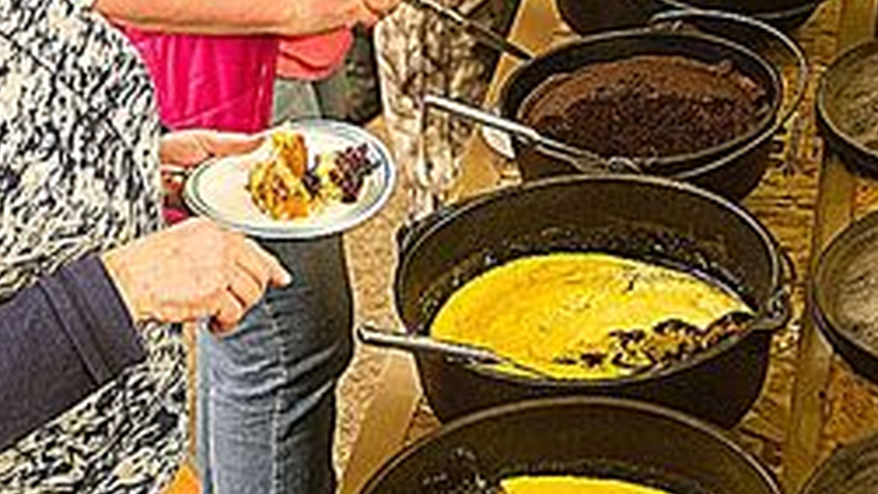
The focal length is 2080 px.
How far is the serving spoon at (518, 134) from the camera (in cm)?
199.1
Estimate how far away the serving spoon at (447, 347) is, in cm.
168.8
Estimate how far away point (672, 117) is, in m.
2.090
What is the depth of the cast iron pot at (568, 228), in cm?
191.1
